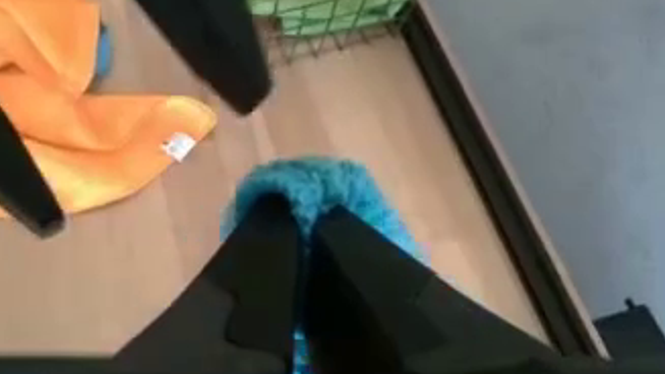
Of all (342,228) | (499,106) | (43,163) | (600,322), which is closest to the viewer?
(342,228)

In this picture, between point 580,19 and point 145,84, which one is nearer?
point 145,84

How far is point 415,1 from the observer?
1.943ft

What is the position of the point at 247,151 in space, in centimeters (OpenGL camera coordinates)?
(-7.1, 3.0, -53.8)

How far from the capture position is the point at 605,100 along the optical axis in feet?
5.540

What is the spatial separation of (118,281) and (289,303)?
437mm

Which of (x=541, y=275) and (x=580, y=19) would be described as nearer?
(x=541, y=275)

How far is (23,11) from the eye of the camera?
0.520 m

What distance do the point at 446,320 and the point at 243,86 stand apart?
0.179ft

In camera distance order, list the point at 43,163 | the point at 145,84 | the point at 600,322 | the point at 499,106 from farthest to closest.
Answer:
the point at 499,106 → the point at 600,322 → the point at 145,84 → the point at 43,163

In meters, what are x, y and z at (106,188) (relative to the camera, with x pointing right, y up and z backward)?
(-0.175, -0.001, -0.496)

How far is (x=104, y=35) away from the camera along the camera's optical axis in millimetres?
555

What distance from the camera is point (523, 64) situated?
1699 millimetres

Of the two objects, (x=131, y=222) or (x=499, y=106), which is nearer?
(x=131, y=222)

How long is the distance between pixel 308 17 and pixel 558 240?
107.4 centimetres

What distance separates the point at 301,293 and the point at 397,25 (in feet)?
1.782

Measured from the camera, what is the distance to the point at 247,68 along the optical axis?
105mm

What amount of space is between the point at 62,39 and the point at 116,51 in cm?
5.3

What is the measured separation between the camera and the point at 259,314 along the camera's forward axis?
0.222 feet

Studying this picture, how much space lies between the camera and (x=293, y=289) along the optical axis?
0.075 meters

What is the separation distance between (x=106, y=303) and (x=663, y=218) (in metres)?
1.403

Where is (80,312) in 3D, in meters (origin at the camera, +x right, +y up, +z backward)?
(-0.181, -0.090, -0.463)

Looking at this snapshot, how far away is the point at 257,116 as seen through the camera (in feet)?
1.813
